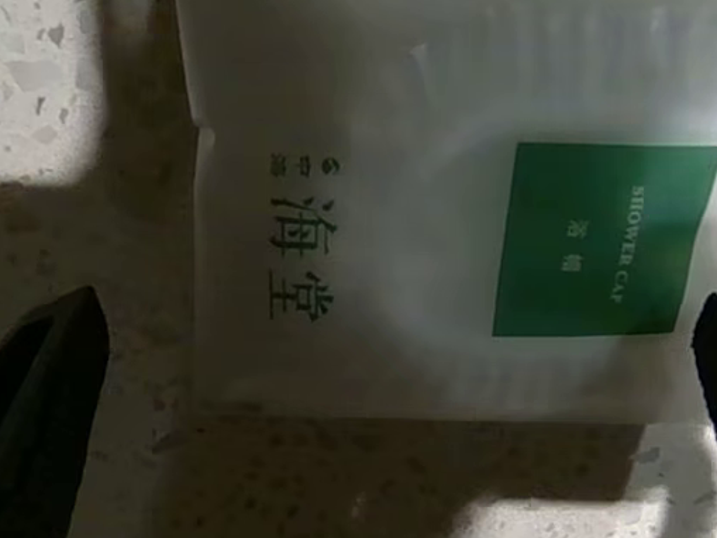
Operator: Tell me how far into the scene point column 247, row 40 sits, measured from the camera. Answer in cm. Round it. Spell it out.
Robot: thirteen centimetres
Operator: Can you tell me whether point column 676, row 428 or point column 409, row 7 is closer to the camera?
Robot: point column 409, row 7
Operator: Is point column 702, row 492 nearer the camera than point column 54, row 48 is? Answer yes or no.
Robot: no
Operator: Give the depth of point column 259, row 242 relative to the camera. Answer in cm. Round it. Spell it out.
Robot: fourteen centimetres
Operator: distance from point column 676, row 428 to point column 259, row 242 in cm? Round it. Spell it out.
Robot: eight centimetres
